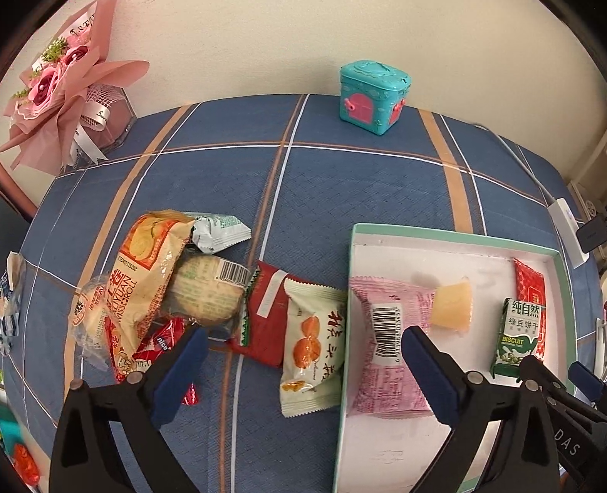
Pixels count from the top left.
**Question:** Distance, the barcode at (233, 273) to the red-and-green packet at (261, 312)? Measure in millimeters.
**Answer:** 35

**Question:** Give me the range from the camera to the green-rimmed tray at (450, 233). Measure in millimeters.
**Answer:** 178

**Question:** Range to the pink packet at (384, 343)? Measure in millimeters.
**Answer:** 129

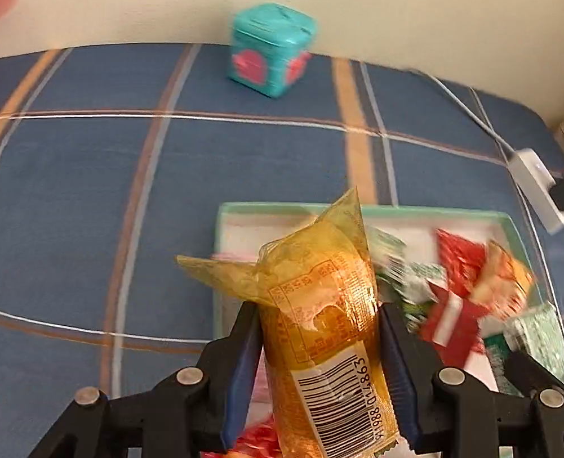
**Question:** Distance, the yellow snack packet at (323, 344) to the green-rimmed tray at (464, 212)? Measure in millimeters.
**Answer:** 268

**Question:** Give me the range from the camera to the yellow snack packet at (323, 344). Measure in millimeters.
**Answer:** 97

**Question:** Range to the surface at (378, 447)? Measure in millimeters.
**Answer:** 96

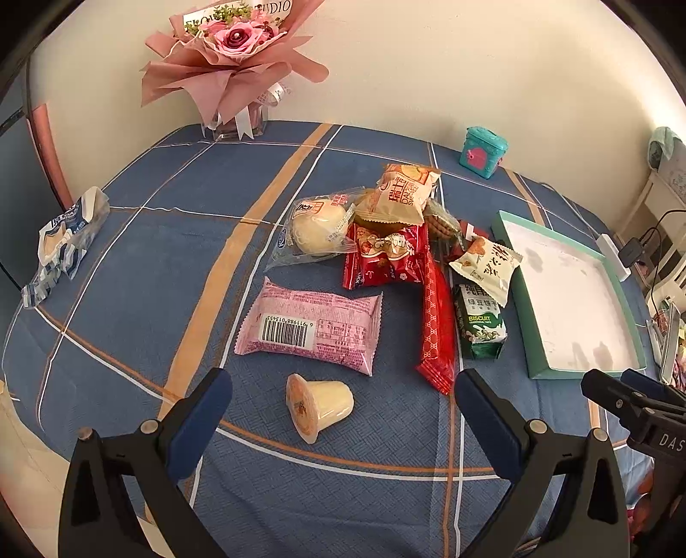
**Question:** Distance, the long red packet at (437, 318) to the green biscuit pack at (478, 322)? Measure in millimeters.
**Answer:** 50

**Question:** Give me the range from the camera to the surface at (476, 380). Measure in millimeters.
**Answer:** 88

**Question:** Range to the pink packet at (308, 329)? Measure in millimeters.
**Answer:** 182

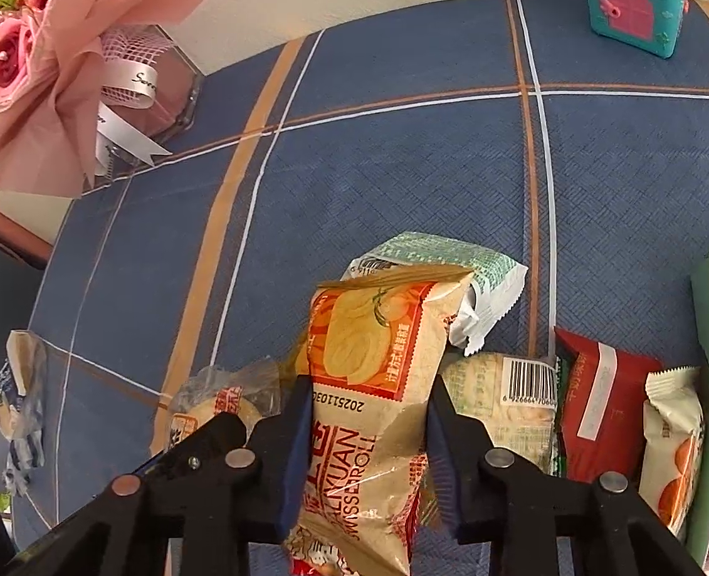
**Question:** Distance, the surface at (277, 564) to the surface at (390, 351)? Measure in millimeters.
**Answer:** 160

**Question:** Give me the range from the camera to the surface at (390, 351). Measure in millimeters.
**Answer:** 111

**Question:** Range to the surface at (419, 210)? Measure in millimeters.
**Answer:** 212

